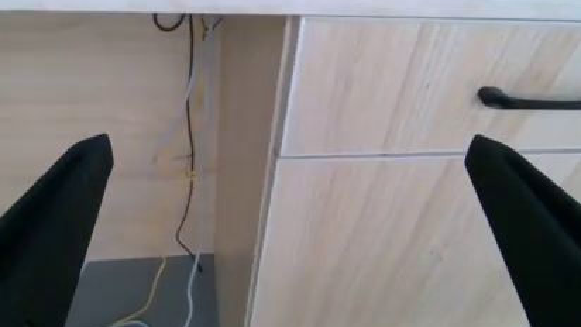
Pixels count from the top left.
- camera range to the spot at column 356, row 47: 0.334m
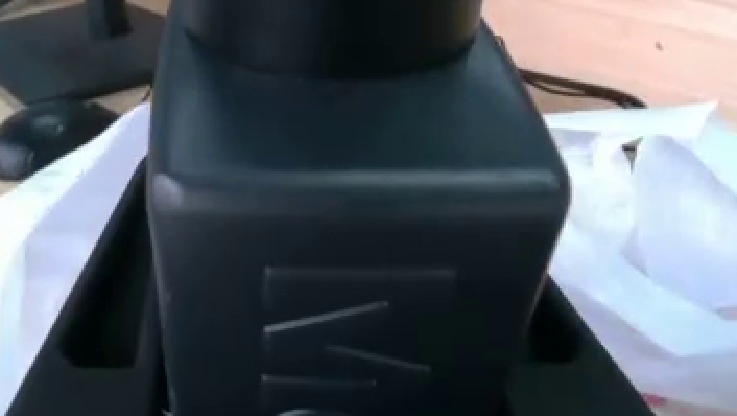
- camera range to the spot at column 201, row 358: 0.065m
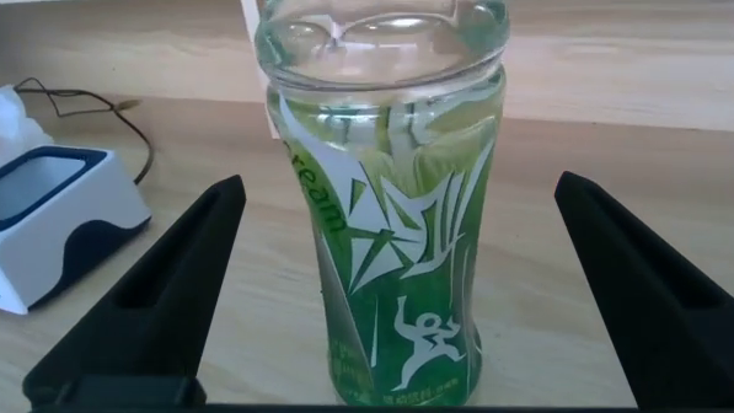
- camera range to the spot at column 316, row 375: 0.240m
